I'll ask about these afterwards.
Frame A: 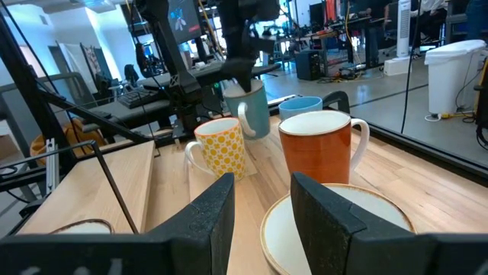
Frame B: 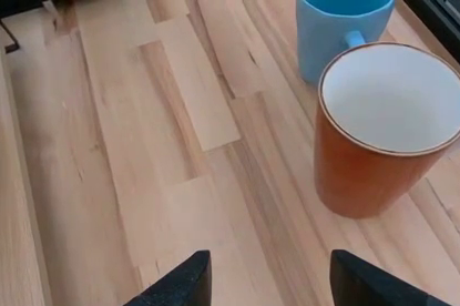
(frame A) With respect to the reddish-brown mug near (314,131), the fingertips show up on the left side of the frame.
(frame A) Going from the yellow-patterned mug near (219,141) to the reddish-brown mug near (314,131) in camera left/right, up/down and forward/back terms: 13.0 centimetres to the right, 1.5 centimetres up and 11.2 centimetres back.
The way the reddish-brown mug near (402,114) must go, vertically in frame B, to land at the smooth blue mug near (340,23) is up.
